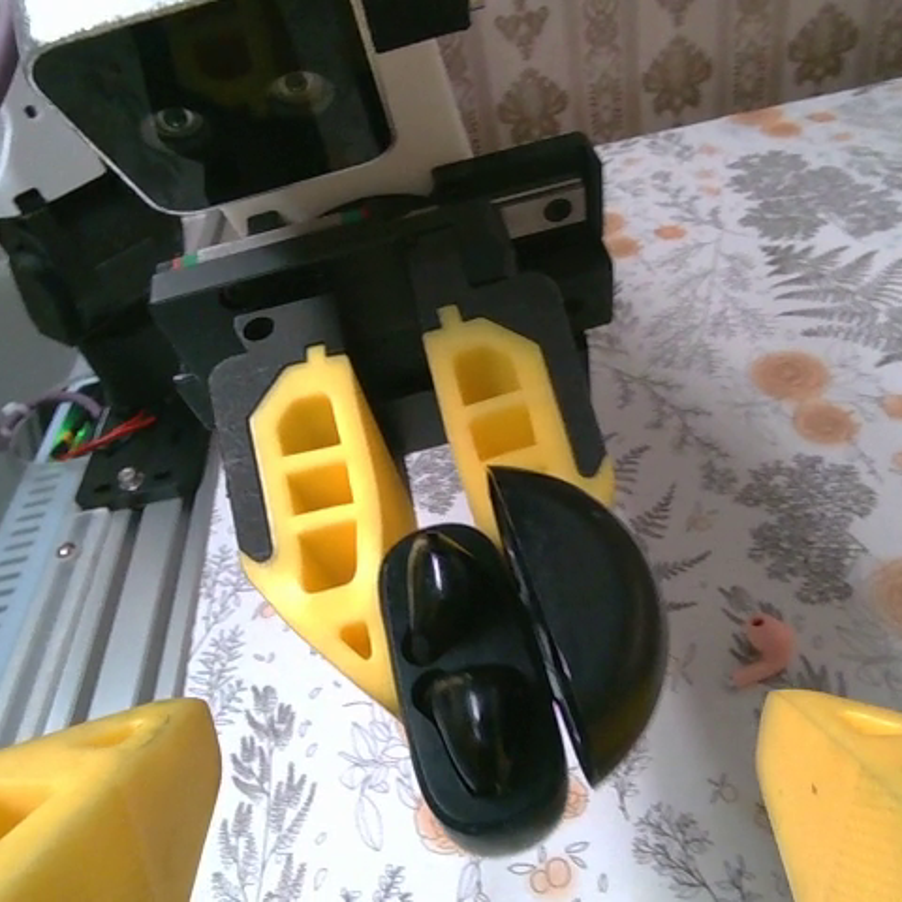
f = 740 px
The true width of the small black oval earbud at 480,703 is 1.1 centimetres.
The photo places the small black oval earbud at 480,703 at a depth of 9.6 centimetres.
